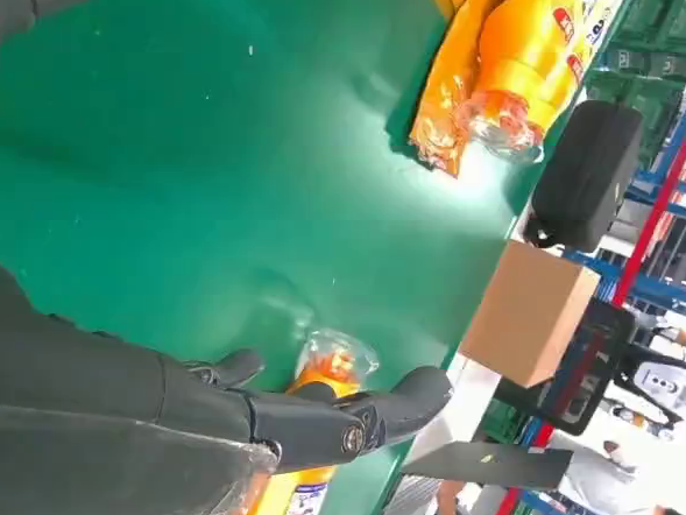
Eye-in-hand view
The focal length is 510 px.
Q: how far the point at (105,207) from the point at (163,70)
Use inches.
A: Approximately 2.6 in.
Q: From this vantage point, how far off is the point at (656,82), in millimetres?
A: Approximately 2418 mm.
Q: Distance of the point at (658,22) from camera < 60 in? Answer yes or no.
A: No.
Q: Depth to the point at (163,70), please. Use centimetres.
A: Approximately 22.1 cm.
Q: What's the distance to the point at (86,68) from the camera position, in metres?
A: Approximately 0.193 m.
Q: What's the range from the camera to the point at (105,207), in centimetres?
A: Approximately 22.3 cm.
